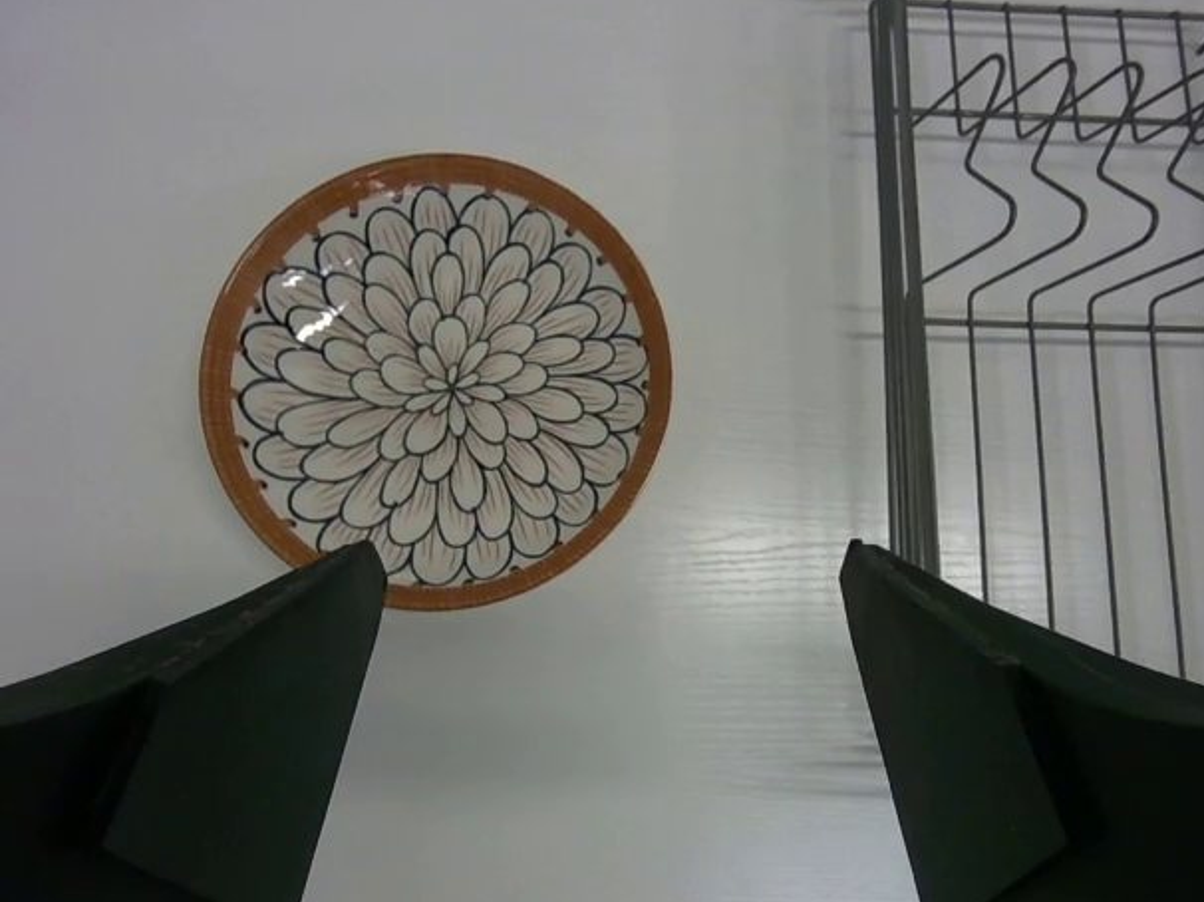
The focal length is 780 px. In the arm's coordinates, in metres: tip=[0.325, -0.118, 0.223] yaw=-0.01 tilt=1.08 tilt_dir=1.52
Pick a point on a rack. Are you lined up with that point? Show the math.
Rack: at (1087, 142)
Going straight down, the gripper lands at: (590, 603)
Error right in the picture ≈ 0.258 m
Error up in the picture ≈ 0.236 m
Picture right, in the arm's axes = (cos(yaw), sin(yaw)) = (cos(-0.01), sin(-0.01)) = (1.000, -0.010)
Picture up, in the arm's axes = (-sin(yaw), cos(yaw)) = (0.010, 1.000)
Move = error right × picture right + error up × picture up = 0.258 × (1.000, -0.010) + 0.236 × (0.010, 1.000) = (0.260, 0.233) m
Goal = tip + move = (0.325, -0.118) + (0.260, 0.233) = (0.585, 0.115) m
Length of the move = √(0.260² + 0.233²) = 0.349 m
Lined up (within 0.02 m)? 0.349 ≥ 0.02, so no
